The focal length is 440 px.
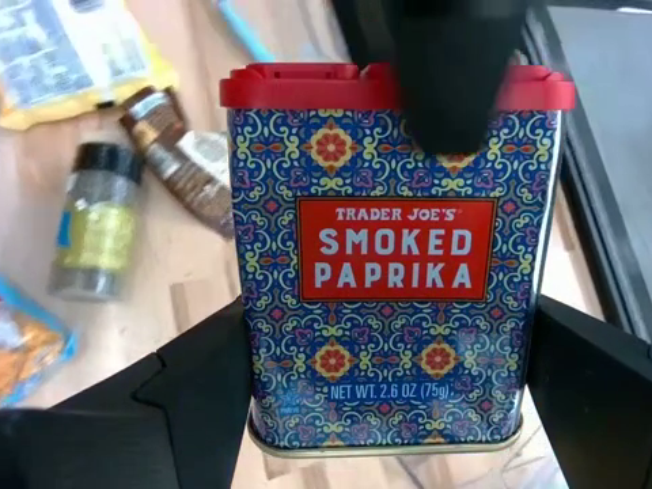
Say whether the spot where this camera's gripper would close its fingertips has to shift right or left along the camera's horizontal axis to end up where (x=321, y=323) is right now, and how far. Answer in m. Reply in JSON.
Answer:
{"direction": "left", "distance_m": 0.019}

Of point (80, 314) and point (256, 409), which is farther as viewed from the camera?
point (80, 314)

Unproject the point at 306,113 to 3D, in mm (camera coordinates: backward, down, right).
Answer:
(-73, -21, -3)

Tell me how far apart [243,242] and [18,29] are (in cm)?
34.7

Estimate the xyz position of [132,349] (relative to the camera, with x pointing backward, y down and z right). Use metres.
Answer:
(-0.323, 0.075, -0.136)

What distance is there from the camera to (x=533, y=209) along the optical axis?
77mm

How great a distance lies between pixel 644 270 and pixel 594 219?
147.0cm

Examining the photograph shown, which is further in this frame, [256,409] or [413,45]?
[256,409]

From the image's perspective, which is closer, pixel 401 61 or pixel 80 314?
pixel 401 61

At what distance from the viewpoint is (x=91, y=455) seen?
0.050 metres

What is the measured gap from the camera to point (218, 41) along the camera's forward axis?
39.8 cm

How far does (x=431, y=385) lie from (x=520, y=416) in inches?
0.90

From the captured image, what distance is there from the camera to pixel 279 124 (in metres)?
0.074

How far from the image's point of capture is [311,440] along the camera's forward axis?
0.094 m

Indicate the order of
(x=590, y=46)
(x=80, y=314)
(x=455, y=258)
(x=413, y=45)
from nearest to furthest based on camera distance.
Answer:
(x=413, y=45) < (x=455, y=258) < (x=80, y=314) < (x=590, y=46)

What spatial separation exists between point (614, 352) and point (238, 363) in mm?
68

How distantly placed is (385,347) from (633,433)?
0.043 m

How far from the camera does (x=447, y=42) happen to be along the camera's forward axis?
0.060 metres

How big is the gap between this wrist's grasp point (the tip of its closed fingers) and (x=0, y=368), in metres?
0.264

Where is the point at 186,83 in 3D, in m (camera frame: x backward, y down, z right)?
(-0.381, -0.136, -0.117)

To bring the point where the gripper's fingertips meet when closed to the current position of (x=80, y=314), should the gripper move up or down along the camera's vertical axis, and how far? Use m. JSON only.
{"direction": "down", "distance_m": 0.031}

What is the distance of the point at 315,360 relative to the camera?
8.9cm

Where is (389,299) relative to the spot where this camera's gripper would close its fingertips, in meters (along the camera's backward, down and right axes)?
(0.023, -0.007, -0.005)

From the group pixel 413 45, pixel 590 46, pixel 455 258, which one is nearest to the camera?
pixel 413 45

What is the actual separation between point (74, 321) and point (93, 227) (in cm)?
7.2

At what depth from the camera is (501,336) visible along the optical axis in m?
0.087

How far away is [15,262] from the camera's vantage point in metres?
0.317
